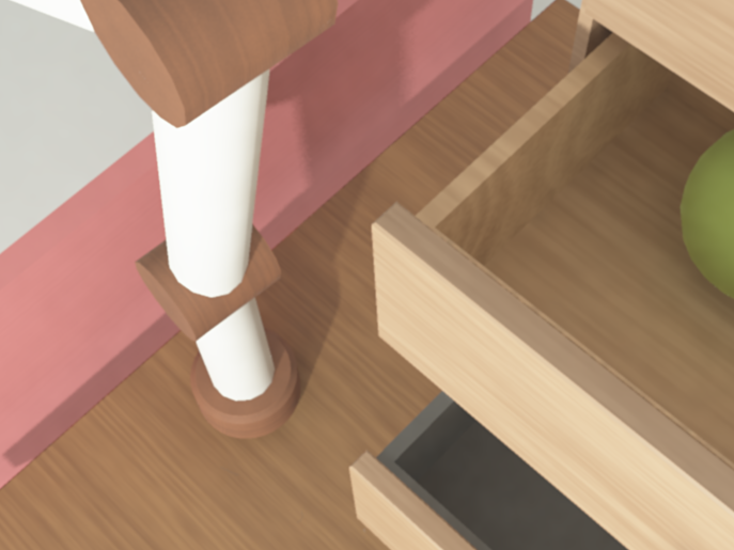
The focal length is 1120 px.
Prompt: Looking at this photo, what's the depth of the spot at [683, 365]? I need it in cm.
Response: 43.2 cm

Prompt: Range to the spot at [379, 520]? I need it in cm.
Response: 56.6 cm

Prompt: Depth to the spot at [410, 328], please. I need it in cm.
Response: 41.0 cm

